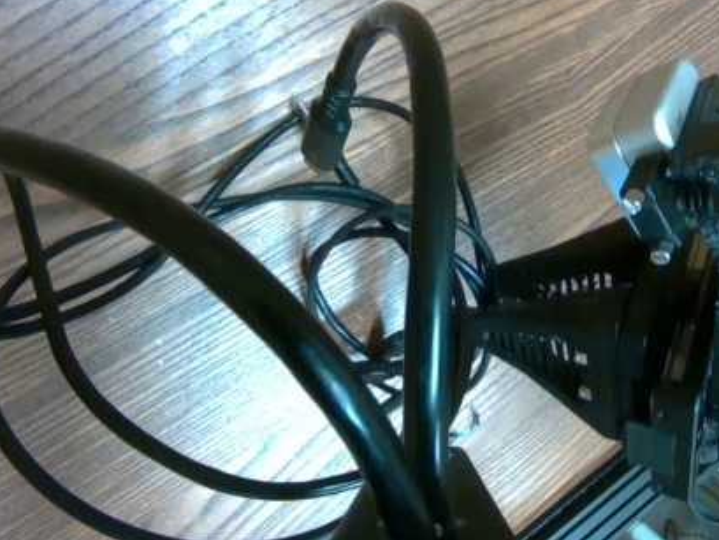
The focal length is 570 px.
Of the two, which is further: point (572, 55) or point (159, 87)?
point (572, 55)

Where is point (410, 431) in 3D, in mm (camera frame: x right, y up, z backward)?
(6, -20, -70)

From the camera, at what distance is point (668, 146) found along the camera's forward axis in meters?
0.14

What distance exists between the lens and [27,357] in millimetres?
264

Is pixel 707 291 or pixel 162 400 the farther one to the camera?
pixel 162 400

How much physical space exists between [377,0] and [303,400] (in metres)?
0.20

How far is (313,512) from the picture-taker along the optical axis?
13.61 inches

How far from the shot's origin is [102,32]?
232 millimetres

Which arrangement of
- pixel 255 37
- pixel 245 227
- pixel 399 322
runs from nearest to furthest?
pixel 255 37 → pixel 245 227 → pixel 399 322

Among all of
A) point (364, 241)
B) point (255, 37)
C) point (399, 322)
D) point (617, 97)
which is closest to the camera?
point (617, 97)

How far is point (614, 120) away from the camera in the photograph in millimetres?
154

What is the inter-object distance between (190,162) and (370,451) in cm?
21.9

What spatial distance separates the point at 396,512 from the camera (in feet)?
0.22

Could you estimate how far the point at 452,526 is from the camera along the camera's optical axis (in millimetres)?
64

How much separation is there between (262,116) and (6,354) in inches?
5.82

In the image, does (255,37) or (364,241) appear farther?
(364,241)

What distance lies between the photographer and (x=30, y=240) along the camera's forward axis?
0.809 feet

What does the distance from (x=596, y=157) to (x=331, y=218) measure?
6.17 inches

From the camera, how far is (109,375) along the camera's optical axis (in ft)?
0.91

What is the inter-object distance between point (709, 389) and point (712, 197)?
0.221 feet

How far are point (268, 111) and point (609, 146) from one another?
16.0 centimetres

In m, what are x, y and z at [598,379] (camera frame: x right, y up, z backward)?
(0.083, -0.038, -0.189)

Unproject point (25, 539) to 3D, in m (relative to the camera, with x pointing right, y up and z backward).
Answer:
(-0.156, -0.127, -0.291)
